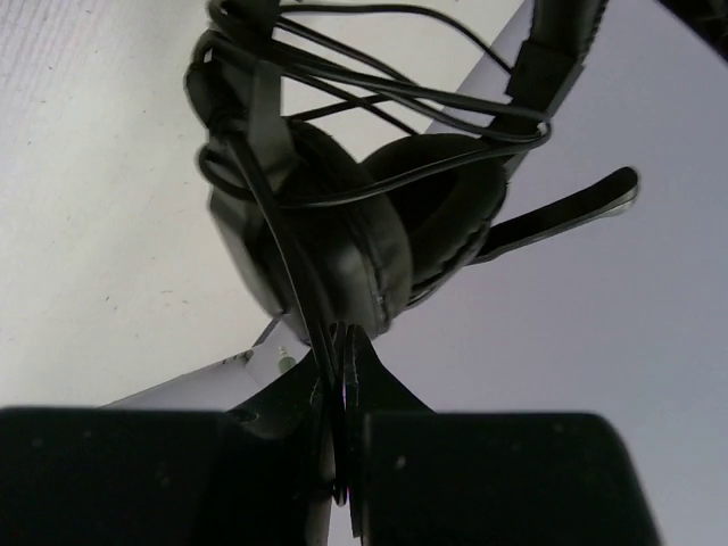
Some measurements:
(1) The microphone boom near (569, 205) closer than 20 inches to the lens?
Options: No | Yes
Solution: Yes
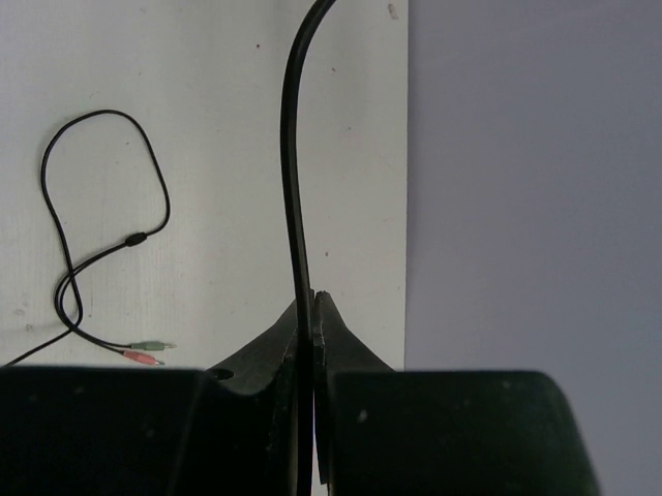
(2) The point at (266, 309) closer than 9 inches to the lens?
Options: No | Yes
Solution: No
